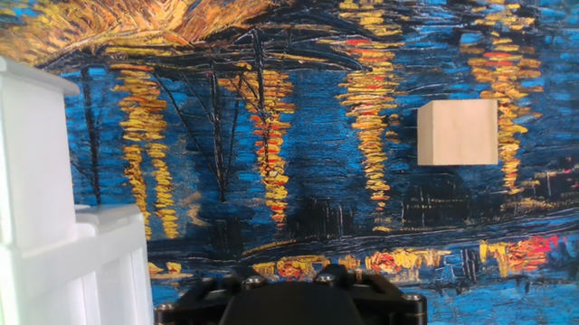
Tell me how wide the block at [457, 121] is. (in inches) Around 2.9 in
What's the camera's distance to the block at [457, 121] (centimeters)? Around 38.1 cm
